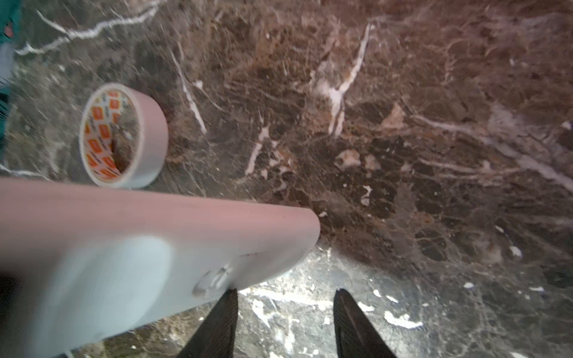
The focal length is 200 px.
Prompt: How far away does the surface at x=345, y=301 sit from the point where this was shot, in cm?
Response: 8.0 cm

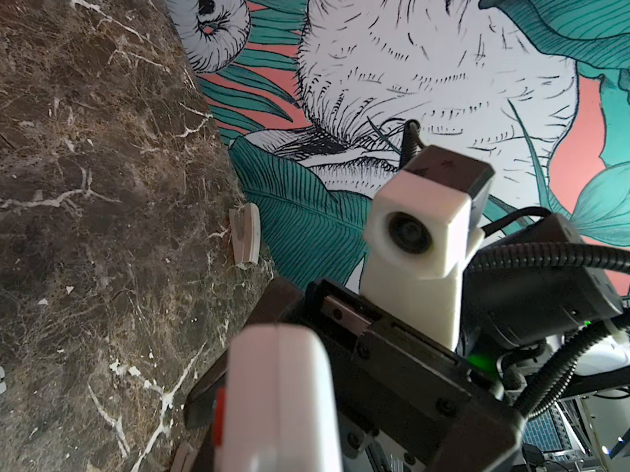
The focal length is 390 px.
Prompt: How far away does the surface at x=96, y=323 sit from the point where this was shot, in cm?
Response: 34.7 cm

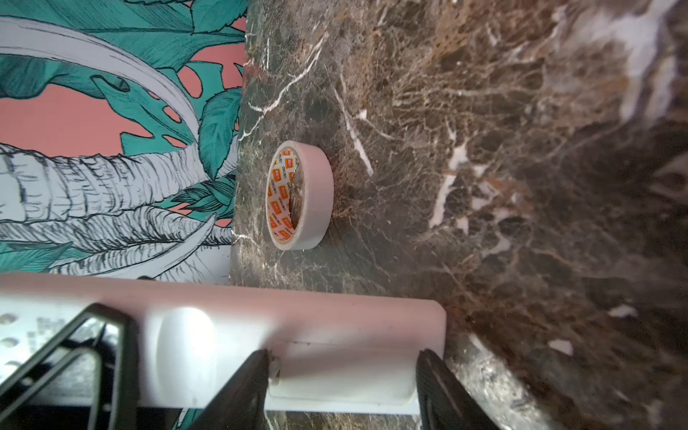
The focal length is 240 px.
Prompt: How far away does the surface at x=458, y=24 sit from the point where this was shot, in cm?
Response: 11.4 cm

